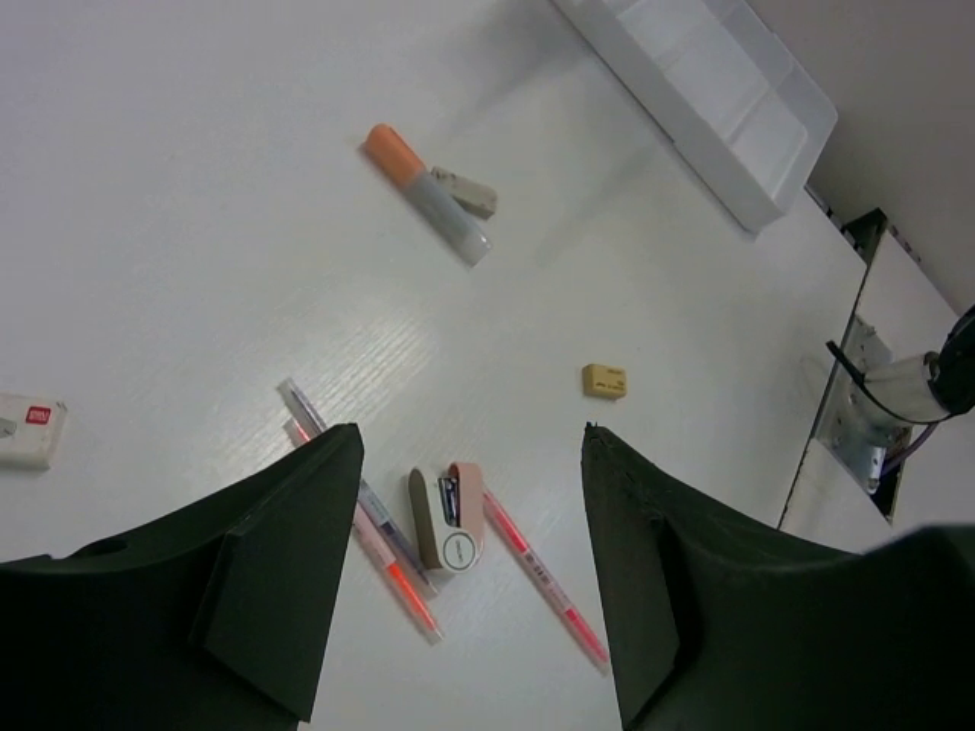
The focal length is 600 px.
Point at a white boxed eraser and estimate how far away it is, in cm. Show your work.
Position in the image: (32, 422)
Opposite edges: (29, 468), (33, 398)
Size in the image = sqrt((33 - 29)**2 + (468 - 398)**2) = 70 px
Real size ~ 3.2 cm
Depth = focal length * real size / size in the image = 600 * 3.2 / 70 = 27.4 cm
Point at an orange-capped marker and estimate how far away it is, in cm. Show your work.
Position in the image: (387, 151)
Opposite edges: (370, 131), (483, 255)
Size in the image = sqrt((483 - 370)**2 + (255 - 131)**2) = 168 px
Real size ~ 11.7 cm
Depth = focal length * real size / size in the image = 600 * 11.7 / 168 = 41.8 cm
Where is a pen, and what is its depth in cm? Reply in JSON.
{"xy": [498, 518], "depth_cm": 38.5}
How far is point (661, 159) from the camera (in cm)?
60.3
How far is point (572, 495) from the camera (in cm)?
42.2
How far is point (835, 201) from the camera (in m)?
0.823
